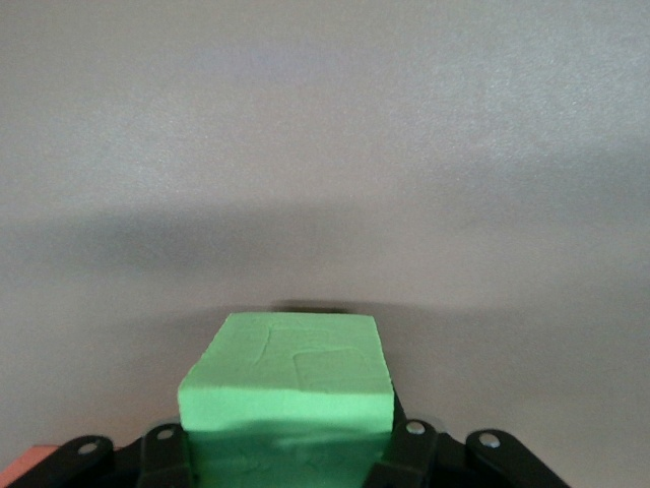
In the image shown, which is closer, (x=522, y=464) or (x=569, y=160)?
(x=522, y=464)

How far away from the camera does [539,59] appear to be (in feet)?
0.515

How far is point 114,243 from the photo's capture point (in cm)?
18.7

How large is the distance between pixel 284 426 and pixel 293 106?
0.411 ft

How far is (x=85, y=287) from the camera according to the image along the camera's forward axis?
0.633 feet

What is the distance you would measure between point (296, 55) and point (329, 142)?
39mm

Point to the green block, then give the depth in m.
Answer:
[286,382], 0.107 m

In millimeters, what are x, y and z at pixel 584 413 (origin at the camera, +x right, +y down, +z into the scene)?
(122, 79, 184)

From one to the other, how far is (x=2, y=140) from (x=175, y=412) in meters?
0.155

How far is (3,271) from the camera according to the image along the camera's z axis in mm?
195

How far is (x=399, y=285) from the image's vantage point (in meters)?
0.180

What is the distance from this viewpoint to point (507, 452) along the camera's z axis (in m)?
0.099

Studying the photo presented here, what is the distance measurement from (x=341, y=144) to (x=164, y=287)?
0.354 ft

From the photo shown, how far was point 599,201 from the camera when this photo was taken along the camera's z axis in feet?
0.543

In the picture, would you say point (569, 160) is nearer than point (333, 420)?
No

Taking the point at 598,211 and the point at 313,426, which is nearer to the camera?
the point at 313,426

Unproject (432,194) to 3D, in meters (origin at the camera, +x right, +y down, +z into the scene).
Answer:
(0.045, -0.022, 0.171)

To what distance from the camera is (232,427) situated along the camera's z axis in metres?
0.106
